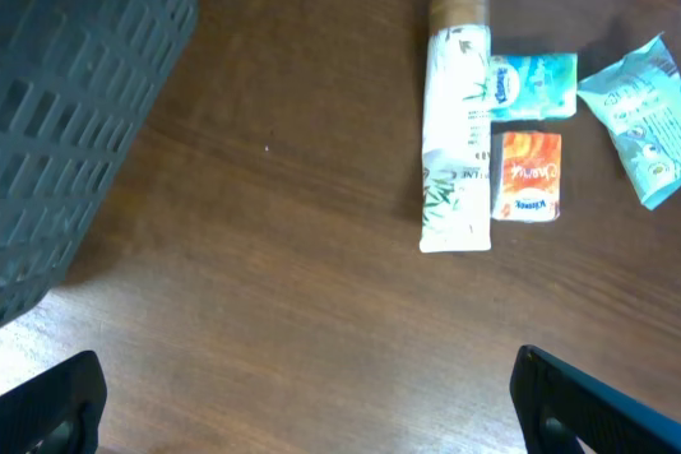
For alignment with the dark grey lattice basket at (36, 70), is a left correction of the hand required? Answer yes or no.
yes
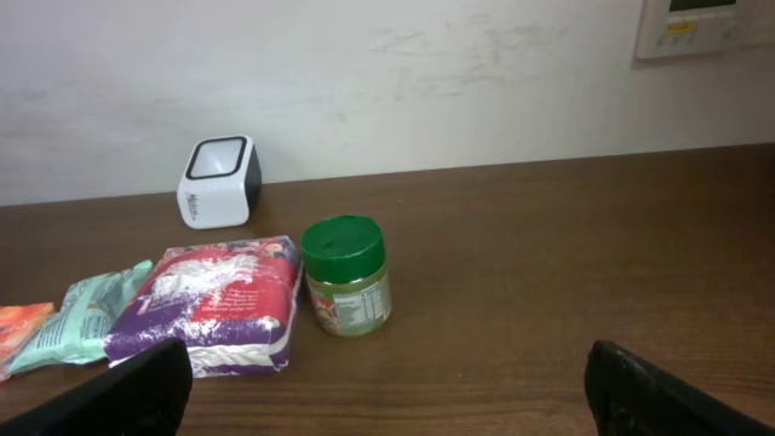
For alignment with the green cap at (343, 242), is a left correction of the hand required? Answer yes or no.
yes
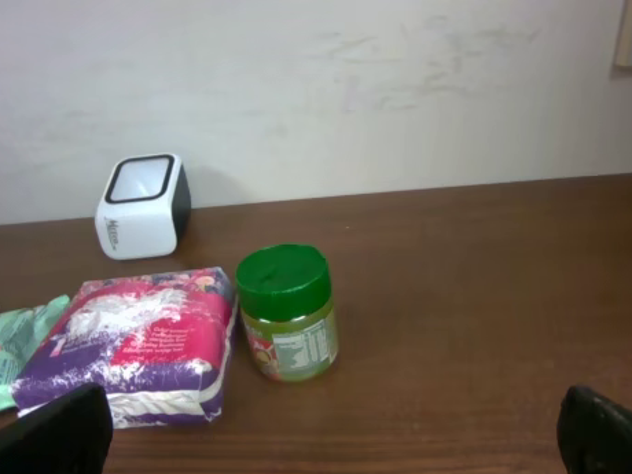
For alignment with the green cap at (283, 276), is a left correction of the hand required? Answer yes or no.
yes
